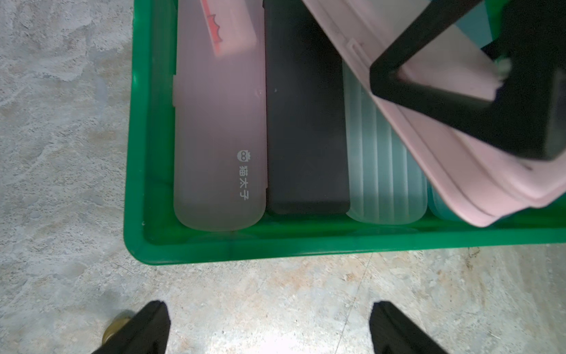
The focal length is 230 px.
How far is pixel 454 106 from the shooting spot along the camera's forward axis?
9.0 centimetres

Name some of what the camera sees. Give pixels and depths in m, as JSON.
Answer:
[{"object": "cases", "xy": [383, 172], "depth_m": 0.207}]

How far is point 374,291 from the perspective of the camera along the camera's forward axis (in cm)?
21.7

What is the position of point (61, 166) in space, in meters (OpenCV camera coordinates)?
(-0.184, -0.008, 0.180)

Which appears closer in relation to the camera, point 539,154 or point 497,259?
point 539,154

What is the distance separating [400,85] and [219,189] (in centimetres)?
13.5

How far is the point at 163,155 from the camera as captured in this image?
163mm

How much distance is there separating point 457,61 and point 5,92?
0.323 metres

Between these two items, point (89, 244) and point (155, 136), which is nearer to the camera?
point (155, 136)

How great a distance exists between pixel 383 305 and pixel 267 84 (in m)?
0.166

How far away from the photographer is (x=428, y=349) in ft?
0.226

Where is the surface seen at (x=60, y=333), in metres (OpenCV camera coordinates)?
(-0.172, 0.114, 0.166)

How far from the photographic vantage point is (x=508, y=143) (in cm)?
7.5

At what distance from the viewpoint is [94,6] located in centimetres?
20.2

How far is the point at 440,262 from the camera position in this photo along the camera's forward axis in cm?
23.5

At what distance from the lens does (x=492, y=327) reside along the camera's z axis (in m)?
0.237

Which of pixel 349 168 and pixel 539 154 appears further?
pixel 349 168

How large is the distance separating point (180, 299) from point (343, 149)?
0.590 ft
